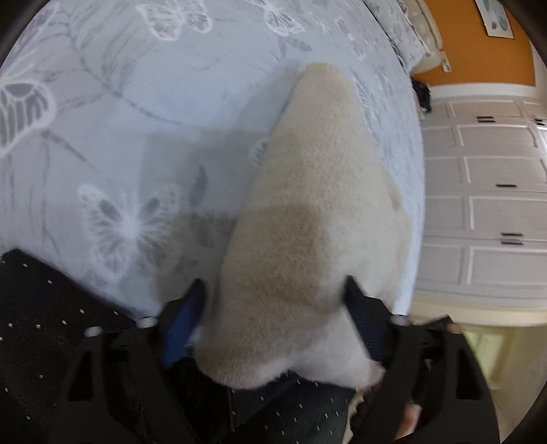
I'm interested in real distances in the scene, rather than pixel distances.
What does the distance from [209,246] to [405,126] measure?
799mm

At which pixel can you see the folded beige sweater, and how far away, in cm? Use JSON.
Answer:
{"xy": [308, 239], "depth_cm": 11.3}

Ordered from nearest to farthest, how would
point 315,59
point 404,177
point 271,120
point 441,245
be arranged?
point 271,120
point 315,59
point 404,177
point 441,245

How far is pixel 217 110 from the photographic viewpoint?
5.19 inches

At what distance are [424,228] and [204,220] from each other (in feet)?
5.589

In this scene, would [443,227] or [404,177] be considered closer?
[404,177]

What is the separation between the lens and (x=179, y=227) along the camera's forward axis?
120mm

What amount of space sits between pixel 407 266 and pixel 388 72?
2.280ft

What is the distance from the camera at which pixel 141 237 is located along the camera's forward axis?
0.342 ft

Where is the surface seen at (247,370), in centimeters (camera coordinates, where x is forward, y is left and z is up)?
(9.1, 1.3, -7.9)

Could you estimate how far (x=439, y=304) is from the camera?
1.115 meters

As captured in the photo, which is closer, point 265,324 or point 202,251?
point 265,324

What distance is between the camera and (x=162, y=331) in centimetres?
6.6

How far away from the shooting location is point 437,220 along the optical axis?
125.7cm

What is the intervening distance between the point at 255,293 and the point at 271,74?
0.187m

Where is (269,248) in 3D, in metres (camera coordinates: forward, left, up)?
(0.113, 0.002, -0.015)

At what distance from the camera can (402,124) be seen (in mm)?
559

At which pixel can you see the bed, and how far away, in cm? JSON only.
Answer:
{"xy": [143, 102], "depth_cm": 9.4}

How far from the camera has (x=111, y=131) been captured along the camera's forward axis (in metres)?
0.084
